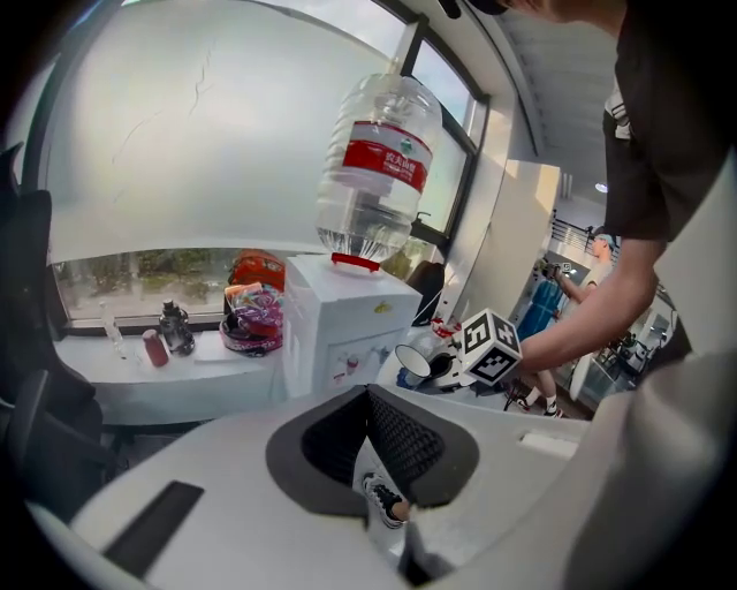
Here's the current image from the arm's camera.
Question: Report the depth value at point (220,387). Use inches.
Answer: 20.1 in

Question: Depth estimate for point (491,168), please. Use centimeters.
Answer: 104.2 cm

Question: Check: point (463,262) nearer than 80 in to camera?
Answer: Yes

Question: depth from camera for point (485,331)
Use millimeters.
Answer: 211 mm

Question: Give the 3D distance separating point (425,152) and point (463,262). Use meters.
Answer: 1.232 m

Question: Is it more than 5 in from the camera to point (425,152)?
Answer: Yes

